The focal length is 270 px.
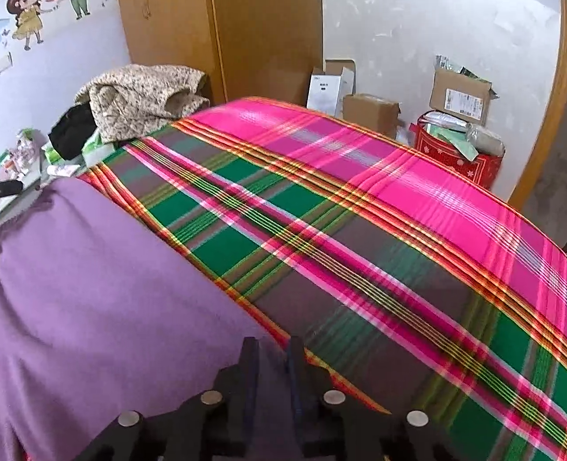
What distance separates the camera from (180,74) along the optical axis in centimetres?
74.8

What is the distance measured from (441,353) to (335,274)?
3.41 inches

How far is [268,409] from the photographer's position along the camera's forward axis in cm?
10.0

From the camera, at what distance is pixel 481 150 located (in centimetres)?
62.0

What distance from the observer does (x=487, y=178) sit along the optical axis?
669 mm

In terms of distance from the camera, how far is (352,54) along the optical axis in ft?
3.189

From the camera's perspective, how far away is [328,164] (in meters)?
0.269

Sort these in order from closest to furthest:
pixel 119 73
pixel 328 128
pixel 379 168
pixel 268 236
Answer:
pixel 268 236 < pixel 379 168 < pixel 328 128 < pixel 119 73

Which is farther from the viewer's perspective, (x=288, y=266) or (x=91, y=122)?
(x=91, y=122)

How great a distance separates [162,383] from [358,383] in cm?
10.6

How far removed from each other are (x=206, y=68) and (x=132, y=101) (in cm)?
27.9

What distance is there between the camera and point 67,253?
0.613ft

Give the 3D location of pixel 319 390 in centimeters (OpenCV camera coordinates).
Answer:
(1.2, 5.0, 7.5)

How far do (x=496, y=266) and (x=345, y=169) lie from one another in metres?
0.169

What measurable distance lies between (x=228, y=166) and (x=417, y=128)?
2.502ft

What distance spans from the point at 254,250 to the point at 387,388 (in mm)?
125

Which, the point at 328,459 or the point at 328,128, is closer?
the point at 328,459

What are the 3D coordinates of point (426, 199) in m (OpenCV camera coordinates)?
(0.134, -0.033, 0.230)

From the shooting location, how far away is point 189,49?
0.770 metres

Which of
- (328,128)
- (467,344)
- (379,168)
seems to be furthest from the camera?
(328,128)

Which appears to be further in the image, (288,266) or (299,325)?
(288,266)

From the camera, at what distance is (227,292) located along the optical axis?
0.166 metres

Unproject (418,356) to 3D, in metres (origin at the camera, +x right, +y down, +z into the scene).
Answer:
(0.080, 0.069, 0.130)
